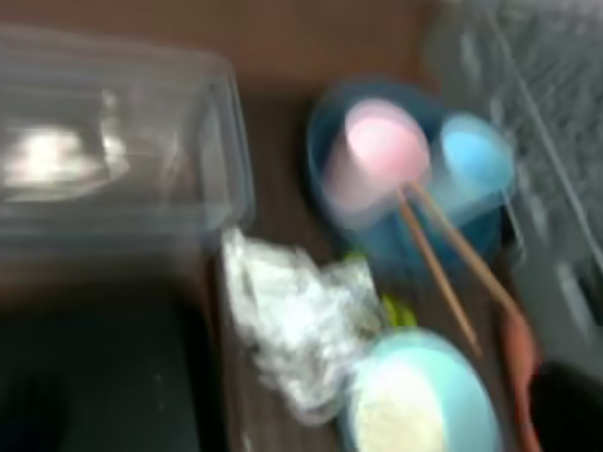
How far is the tub at (9,137) from where the picture was taken? Answer in a sentence.

The tub at (9,137) lies at roughly 374 millimetres from the camera.

